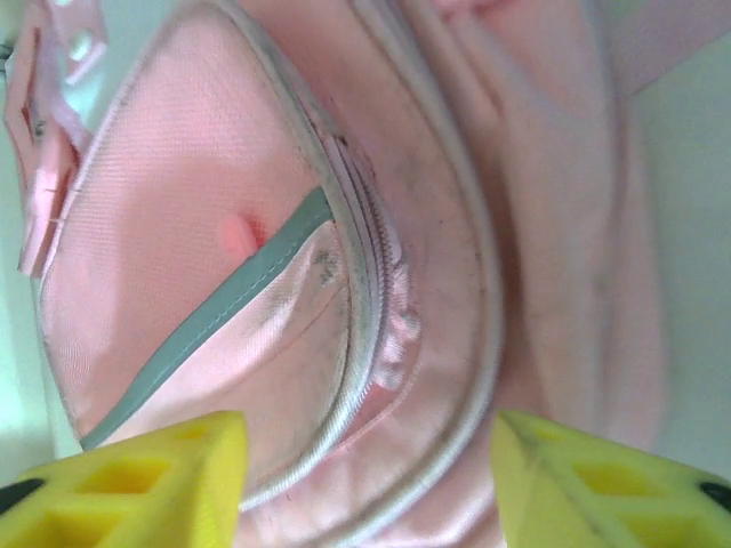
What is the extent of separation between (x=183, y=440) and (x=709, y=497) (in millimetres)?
80

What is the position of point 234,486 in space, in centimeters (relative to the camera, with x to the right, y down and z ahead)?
(-2.6, 4.2, 8.9)

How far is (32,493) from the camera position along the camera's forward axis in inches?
2.41

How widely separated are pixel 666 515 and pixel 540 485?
0.017m

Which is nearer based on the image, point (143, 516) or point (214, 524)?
point (143, 516)

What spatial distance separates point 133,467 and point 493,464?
0.068 meters

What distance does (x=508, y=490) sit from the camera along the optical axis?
0.085m

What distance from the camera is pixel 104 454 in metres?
0.072

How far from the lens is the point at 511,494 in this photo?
0.083 meters

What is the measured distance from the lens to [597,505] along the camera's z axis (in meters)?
0.059

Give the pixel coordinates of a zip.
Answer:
(383, 287)

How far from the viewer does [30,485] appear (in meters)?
0.063

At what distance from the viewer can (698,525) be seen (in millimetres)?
57

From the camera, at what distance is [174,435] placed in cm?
7.9

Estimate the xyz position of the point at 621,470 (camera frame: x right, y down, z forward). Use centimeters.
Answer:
(4.1, 3.1, 7.1)
